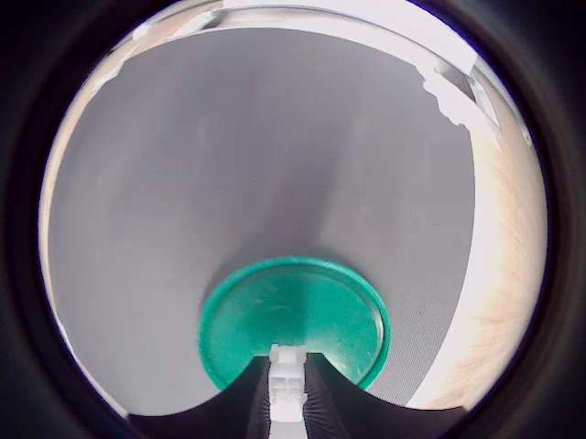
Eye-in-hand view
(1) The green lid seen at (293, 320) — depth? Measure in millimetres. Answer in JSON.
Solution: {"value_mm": 100}
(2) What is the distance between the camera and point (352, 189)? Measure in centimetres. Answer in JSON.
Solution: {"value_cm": 11.0}
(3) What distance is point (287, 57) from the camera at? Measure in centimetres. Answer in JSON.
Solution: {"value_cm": 11.9}
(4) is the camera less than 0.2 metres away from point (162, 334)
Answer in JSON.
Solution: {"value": true}
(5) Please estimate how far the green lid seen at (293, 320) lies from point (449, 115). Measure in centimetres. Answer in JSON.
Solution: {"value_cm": 15.1}
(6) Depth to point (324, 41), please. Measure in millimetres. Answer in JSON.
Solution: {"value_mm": 122}
